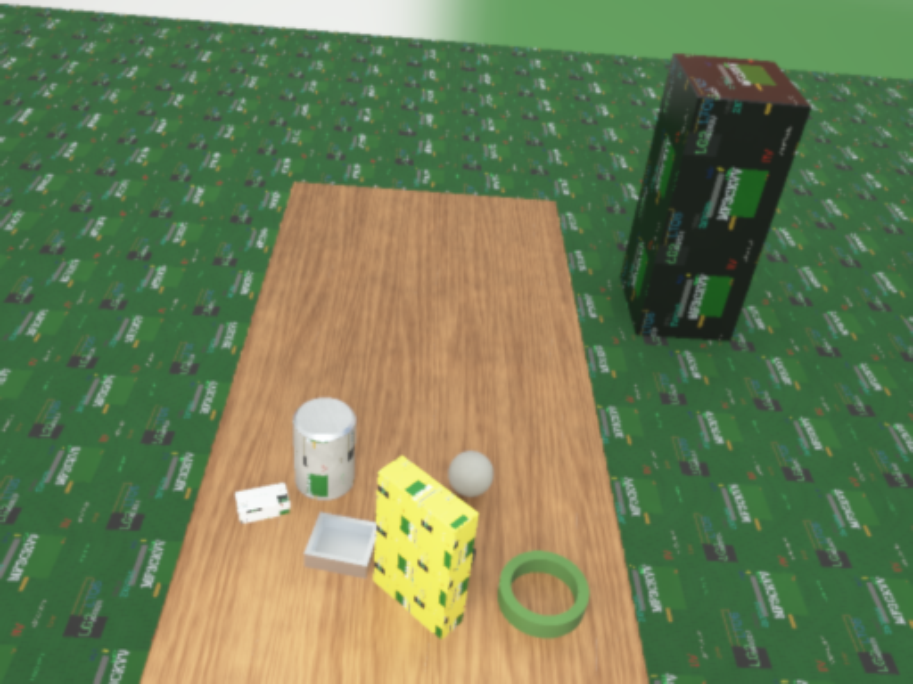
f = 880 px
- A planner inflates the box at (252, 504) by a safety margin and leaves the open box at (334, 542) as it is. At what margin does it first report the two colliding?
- Approximately 4.1 centimeters.
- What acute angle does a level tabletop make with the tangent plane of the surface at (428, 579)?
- Approximately 90 degrees.
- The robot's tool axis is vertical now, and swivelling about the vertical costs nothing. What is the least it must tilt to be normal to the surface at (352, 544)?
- Approximately 0 degrees.
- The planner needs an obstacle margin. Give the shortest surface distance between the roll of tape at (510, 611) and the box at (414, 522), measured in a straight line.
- Approximately 4.6 centimeters.
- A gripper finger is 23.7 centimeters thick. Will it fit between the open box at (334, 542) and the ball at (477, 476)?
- No.
